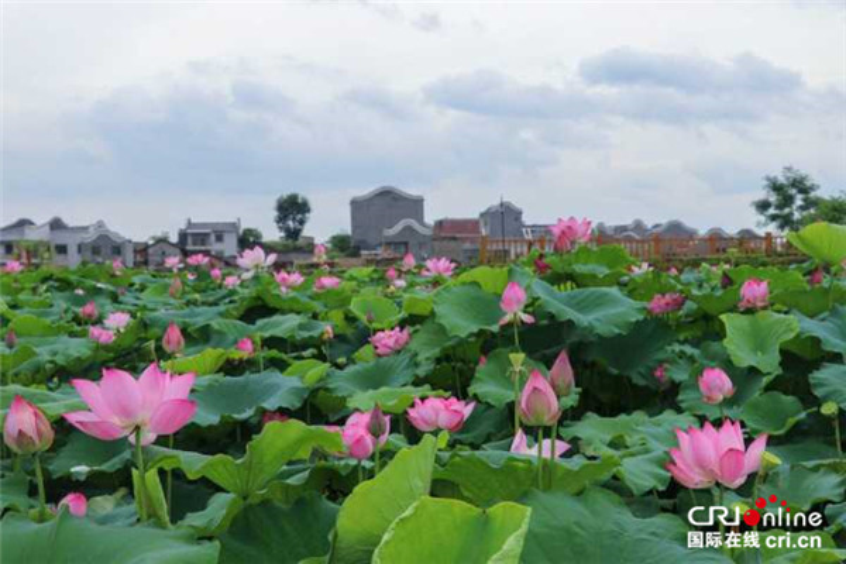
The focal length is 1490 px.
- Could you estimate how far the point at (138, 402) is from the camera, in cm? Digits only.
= 249
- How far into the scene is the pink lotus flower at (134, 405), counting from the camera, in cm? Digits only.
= 249
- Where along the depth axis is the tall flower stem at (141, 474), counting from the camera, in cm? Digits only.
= 251
